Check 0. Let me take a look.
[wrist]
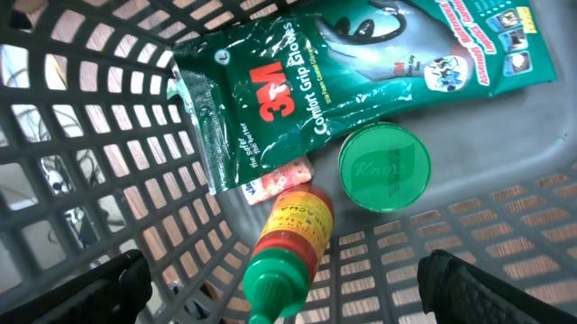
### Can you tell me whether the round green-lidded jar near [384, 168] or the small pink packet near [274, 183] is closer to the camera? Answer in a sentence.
The round green-lidded jar is closest.

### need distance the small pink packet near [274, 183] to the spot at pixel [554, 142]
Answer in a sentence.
They're about 26.0 centimeters apart.

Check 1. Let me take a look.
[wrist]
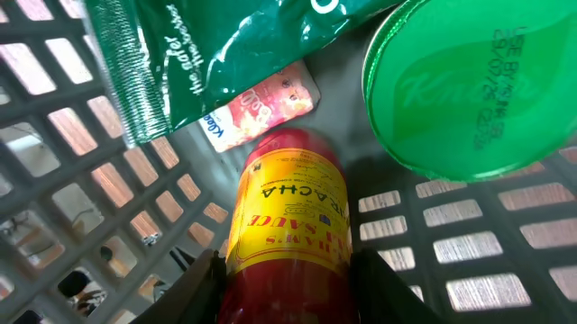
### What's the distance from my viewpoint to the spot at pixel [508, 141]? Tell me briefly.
9.3 centimeters or so.

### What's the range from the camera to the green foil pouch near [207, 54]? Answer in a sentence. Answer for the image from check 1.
The depth is 12.3 centimeters.

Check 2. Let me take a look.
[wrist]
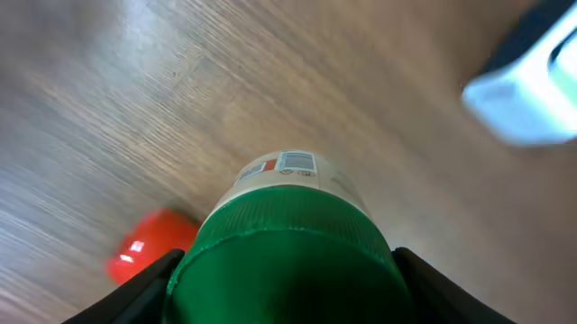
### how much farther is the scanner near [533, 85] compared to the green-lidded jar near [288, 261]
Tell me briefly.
Close to 15.6 centimeters.

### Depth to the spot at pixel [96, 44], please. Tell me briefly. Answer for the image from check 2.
21.6 centimeters from the camera.

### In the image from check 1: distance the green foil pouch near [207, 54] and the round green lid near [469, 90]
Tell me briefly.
Around 9.9 centimeters, point to point.

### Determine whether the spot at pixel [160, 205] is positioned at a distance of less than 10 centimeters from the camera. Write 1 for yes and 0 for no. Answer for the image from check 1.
0

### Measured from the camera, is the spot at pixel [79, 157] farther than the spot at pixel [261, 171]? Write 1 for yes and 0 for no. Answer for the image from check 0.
0

